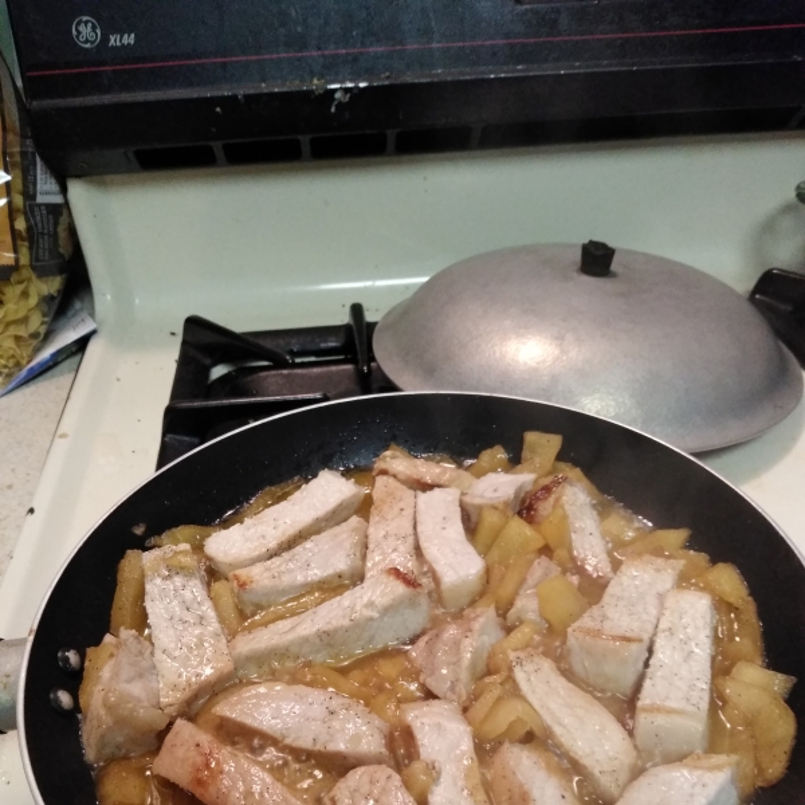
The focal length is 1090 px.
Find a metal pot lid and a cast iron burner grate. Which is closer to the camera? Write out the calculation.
Metal pot lid: pixel (599, 342), depth ≈ 67.0 cm
Cast iron burner grate: pixel (262, 376), depth ≈ 74.5 cm
Comparison: 67.0 < 74.5
Closer: metal pot lid
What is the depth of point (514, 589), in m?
0.609
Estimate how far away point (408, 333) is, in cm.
72.2
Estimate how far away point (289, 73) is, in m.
0.700
